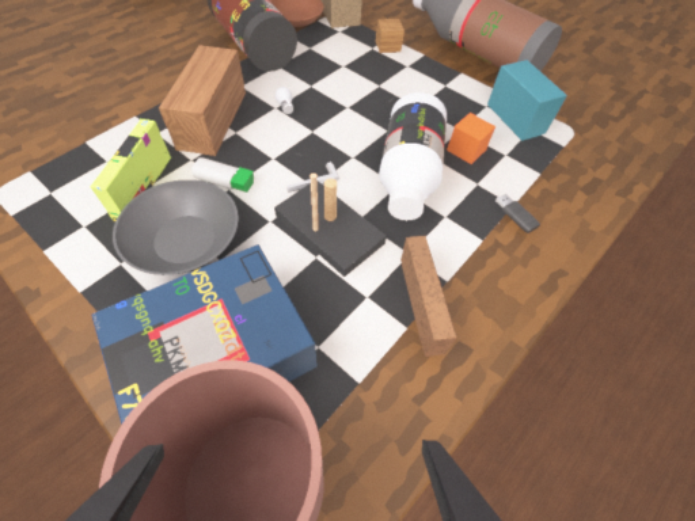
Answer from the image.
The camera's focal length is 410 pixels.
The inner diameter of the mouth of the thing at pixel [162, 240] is 9.6cm.
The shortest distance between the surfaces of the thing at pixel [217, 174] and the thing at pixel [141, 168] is 3.6cm.
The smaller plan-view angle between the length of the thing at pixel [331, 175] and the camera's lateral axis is 22 deg.
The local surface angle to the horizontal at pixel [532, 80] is 0 deg.
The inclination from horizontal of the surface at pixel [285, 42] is 90 deg.
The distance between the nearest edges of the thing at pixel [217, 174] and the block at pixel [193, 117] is 1.6cm.
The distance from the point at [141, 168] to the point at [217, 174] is 6.6cm.
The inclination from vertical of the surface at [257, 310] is 90 deg.
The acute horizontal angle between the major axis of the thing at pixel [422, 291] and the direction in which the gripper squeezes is 83 deg.
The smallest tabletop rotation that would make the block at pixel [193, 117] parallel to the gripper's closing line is 80 deg.
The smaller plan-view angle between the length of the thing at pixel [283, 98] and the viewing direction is 20 deg.
